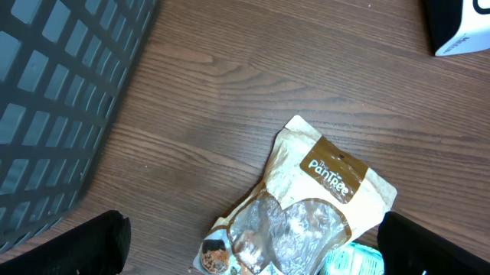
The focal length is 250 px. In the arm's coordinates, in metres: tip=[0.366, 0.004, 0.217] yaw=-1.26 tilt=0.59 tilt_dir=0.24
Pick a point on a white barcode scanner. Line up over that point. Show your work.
White barcode scanner: at (458, 17)
Going straight down, the gripper lands at: (236, 187)
Error right in the picture ≈ 0.262 m
Error up in the picture ≈ 0.203 m
Picture right, in the arm's axes = (cos(yaw), sin(yaw)) = (cos(-1.26), sin(-1.26)) = (0.306, -0.952)
Picture up, in the arm's axes = (-sin(yaw), cos(yaw)) = (0.952, 0.306)
Move = error right · picture right + error up · picture up = 0.262 · (0.306, -0.952) + 0.203 · (0.952, 0.306) = (0.273, -0.187) m
New position = tip + move = (0.366, 0.004) + (0.273, -0.187) = (0.639, -0.183) m
Distance to move = √(0.273² + (-0.187)²) = 0.331 m
Lined up before the move (within 0.02 m)? 0.331 ≥ 0.02, so no
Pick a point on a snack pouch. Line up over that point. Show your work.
Snack pouch: at (320, 198)
Going straight down, the gripper lands at: (236, 187)
Error right in the picture ≈ 0.095 m
Error up in the picture ≈ -0.012 m
Picture right, in the arm's axes = (cos(yaw), sin(yaw)) = (cos(-1.26), sin(-1.26)) = (0.306, -0.952)
Picture up, in the arm's axes = (-sin(yaw), cos(yaw)) = (0.952, 0.306)
Move = error right · picture right + error up · picture up = 0.095 · (0.306, -0.952) + (-0.012) · (0.952, 0.306) = (0.018, -0.094) m
New position = tip + move = (0.366, 0.004) + (0.018, -0.094) = (0.384, -0.090) m
Distance to move = √(0.018² + (-0.094)²) = 0.096 m
Lined up before the move (within 0.02 m)? 0.096 ≥ 0.02, so no
